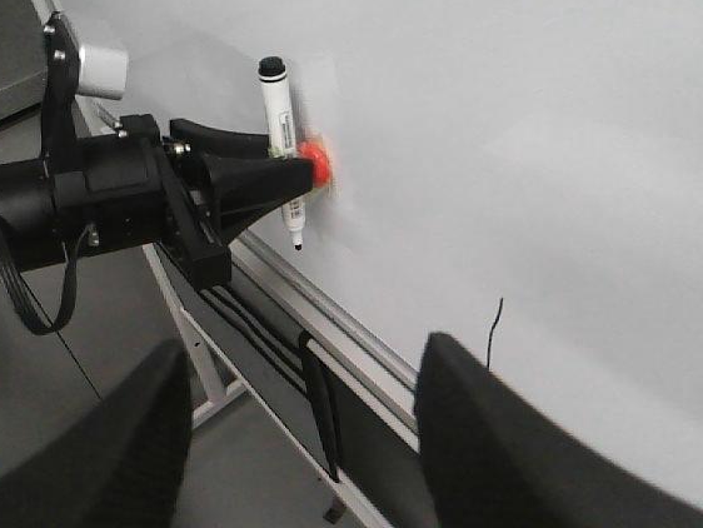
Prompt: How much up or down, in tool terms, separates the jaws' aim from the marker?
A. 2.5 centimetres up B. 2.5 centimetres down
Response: A

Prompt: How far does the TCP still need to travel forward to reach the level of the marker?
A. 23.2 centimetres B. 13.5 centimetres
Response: A

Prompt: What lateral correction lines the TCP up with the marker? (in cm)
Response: 1.6 centimetres to the left

